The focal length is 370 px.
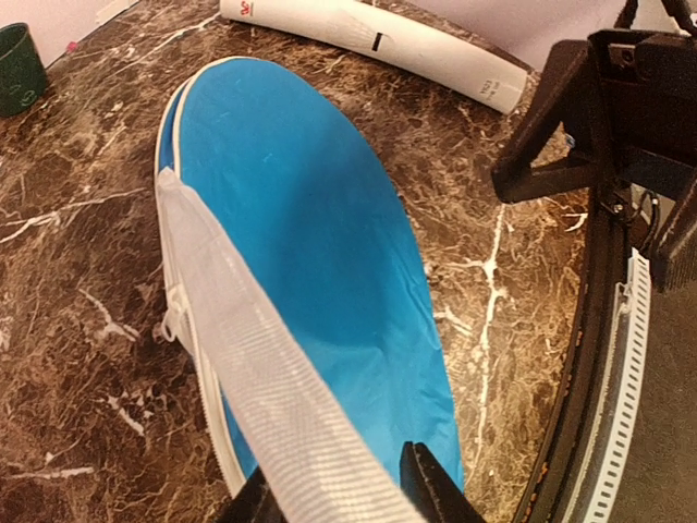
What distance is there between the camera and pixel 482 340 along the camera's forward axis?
30.2 centimetres

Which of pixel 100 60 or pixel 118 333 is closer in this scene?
pixel 118 333

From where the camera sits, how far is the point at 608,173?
0.14 metres

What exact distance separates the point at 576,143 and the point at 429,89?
0.32 meters

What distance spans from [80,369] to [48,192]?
0.588 feet

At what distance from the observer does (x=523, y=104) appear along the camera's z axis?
45.2cm

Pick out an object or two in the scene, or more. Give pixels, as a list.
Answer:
- white strap [251, 371]

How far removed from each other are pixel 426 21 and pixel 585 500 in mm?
664

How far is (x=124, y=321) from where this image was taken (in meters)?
0.26

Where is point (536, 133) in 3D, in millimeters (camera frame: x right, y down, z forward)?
(71, -47, 117)

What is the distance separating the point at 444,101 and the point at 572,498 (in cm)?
45.3

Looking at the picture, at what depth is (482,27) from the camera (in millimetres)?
545

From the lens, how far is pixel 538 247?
353 mm

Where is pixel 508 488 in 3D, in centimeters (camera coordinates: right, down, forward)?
(14.2, 18.9, 25.3)

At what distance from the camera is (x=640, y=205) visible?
41.9cm

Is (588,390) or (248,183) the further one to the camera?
(588,390)

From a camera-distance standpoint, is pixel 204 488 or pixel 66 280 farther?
pixel 66 280

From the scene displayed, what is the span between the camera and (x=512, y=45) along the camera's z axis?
54.4cm
